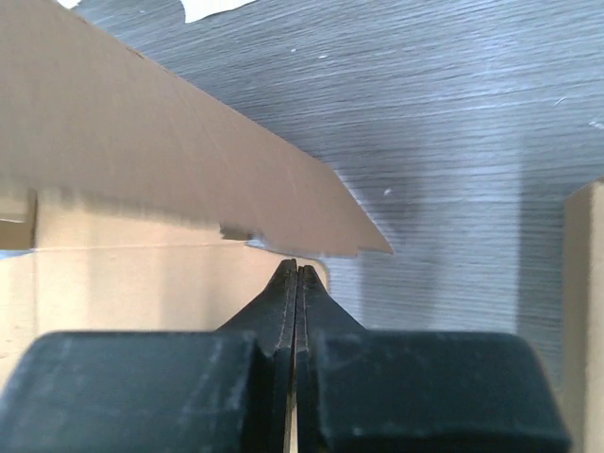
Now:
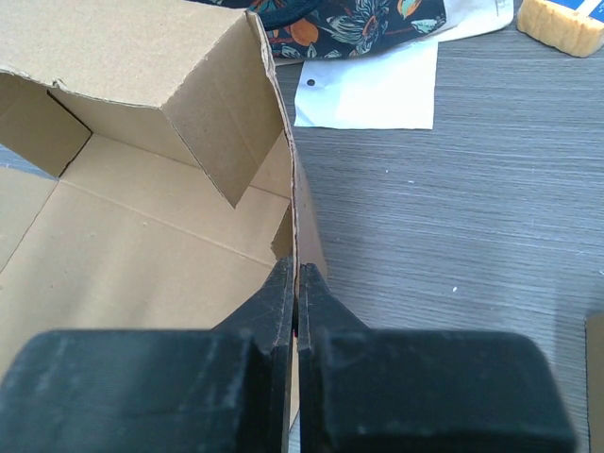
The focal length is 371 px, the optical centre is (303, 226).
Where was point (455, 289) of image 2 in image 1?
[388, 191]
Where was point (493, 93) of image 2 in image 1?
out of view
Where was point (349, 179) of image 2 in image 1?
[254, 76]
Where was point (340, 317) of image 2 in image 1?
on the gripper
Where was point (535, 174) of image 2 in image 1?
out of view
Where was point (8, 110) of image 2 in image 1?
out of view
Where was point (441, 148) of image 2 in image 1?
out of view
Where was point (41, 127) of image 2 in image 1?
out of view
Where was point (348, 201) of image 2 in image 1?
[256, 105]
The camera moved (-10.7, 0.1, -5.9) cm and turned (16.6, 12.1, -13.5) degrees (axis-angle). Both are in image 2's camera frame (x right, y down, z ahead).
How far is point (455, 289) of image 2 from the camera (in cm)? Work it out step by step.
In image 1: (388, 191)
Lens distortion: small
With the camera's turn undone = (388, 191) rotated by (-16.6, -12.1, 13.5) degrees = (302, 310)
Shift in x = 302 − 455 = -153 px
Pixels from centre = 302 − 303 = -1 px
Depth = (focal length × move right − pixels from centre × move ahead) ÷ shift = (371 × (-10.7) − (-1) × (-5.9)) ÷ (-153) = (-3969.7 − 5.9) ÷ (-153) = -3975.6 ÷ (-153) = 26.0 cm
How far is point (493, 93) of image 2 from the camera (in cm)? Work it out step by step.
In image 1: out of view, so can't triangulate
Estimated depth ≈ 30.7 cm
